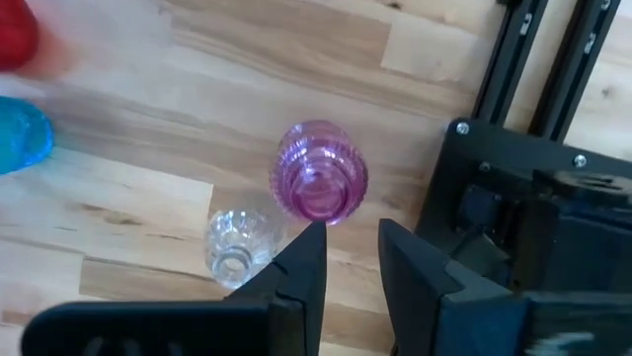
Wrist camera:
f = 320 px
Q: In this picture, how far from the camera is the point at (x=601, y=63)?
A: 271 millimetres
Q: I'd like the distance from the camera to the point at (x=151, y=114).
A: 266 millimetres
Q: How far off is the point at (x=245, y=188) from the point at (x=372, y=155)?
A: 116 millimetres
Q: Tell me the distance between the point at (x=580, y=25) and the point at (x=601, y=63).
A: 48 millimetres
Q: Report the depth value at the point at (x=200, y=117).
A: 268 millimetres
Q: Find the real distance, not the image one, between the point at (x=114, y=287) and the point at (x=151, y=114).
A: 167 millimetres
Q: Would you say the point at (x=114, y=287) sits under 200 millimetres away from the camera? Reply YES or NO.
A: NO
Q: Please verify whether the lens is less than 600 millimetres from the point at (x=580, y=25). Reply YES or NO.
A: YES
